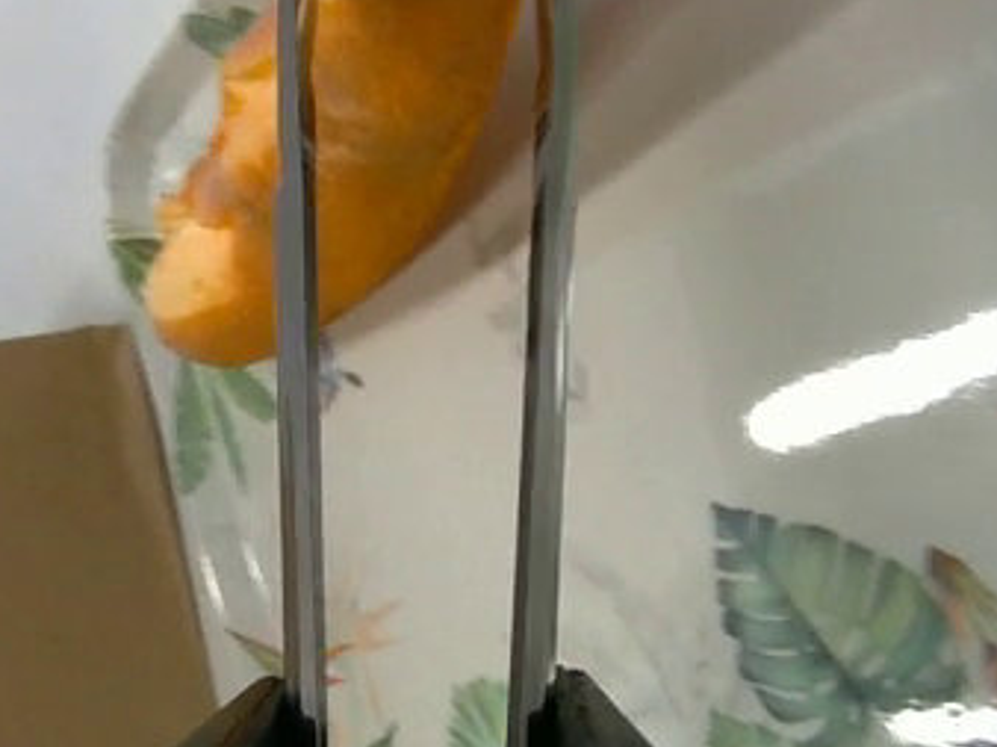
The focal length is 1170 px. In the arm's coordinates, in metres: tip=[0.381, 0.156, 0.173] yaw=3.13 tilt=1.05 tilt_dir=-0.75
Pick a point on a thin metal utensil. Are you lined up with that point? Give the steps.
Thin metal utensil: pixel (556, 196)
Spot straight below the gripper: (987, 531)
Offset right in the image ≈ -0.107 m
Offset up in the image ≈ 0.067 m
Image right, in the arm's axes = (cos(yaw), sin(yaw)) = (cos(3.13), sin(3.13)) = (-1.000, 0.012)
Image up, in the arm's axes = (-sin(yaw), cos(yaw)) = (-0.012, -1.000)
Move = offset right * image right + offset up * image up = -0.107 * (-1.000, 0.012) + 0.067 * (-0.012, -1.000) = (0.106, -0.068) m
Target = tip + move = (0.381, 0.156) + (0.106, -0.068) = (0.487, 0.088) m
Length of the move = sqrt(0.106^2 + (-0.068)^2) = 0.126 m
Lined up (within 0.02 m)? 0.126 >= 0.02, so no
